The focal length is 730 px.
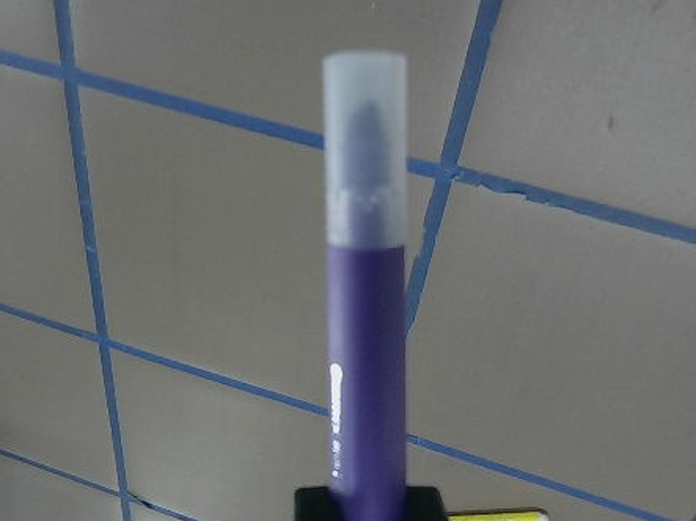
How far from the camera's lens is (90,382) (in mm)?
645

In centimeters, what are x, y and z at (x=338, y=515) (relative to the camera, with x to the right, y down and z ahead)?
(-0.2, 5.1, 14.4)

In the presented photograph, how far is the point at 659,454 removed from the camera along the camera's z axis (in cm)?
50.6

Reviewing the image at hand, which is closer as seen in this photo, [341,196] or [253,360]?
[341,196]

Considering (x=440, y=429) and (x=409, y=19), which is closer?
(x=409, y=19)

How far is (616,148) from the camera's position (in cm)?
38.3

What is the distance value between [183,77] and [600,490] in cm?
41.3

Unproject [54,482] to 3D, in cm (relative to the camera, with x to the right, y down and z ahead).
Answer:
(-32.2, 24.4, 78.1)

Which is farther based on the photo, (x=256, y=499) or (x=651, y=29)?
(x=256, y=499)

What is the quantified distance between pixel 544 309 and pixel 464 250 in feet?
0.21

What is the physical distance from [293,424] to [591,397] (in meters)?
0.24

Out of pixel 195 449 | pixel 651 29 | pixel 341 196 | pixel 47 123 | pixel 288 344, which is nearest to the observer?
pixel 341 196

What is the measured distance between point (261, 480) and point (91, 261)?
261 mm

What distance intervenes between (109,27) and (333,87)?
13.02 inches

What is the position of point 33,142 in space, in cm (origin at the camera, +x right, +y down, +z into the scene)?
(-21.4, -8.1, 48.8)

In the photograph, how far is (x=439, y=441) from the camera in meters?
0.56

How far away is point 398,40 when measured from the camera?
379 millimetres

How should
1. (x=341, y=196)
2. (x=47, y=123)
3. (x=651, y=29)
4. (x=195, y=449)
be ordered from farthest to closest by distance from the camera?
(x=195, y=449) → (x=47, y=123) → (x=651, y=29) → (x=341, y=196)

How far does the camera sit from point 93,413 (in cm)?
67.4

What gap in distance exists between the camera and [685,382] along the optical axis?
1.520ft

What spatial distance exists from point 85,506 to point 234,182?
513 millimetres

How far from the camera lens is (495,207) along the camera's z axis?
0.42 meters

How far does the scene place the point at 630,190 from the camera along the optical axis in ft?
1.30
